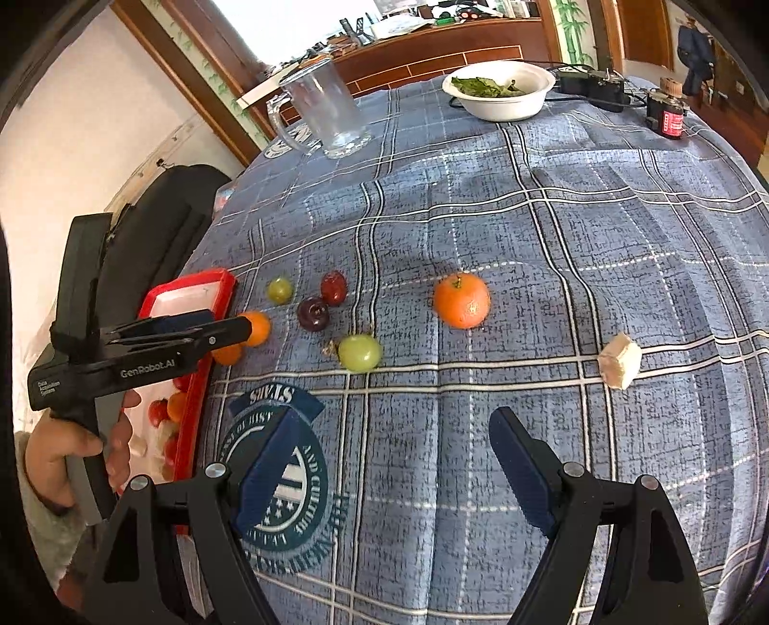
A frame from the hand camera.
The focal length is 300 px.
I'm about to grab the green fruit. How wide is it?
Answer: Close to 1.2 inches.
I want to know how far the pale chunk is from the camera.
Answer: 4.8 inches from the camera.
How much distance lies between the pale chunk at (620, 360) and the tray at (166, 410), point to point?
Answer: It comes to 15.4 inches.
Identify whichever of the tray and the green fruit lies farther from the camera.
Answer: Probably the tray.
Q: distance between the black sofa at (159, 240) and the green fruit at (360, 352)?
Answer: That's roughly 45.2 inches.
